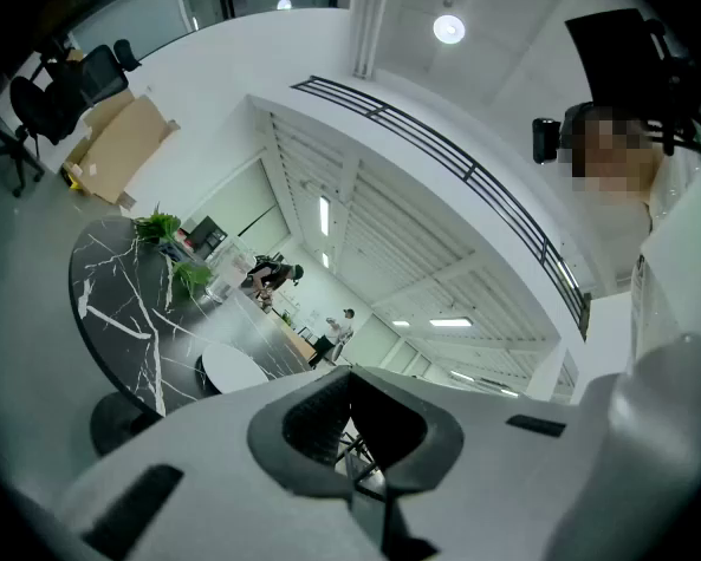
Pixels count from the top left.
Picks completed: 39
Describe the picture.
A tilted wide-angle view from a gripper shows a bright indoor workspace with a dark marbled table, green plants, office chairs, cardboard, a railing above and a few people.
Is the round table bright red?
No, the table is black with white veins.
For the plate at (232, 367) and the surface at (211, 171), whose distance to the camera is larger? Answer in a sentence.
My answer is the surface at (211, 171).
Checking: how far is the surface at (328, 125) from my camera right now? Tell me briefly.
Roughly 5.4 feet from the viewpoint.
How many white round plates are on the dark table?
One plate.
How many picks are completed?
39 picks have been completed.
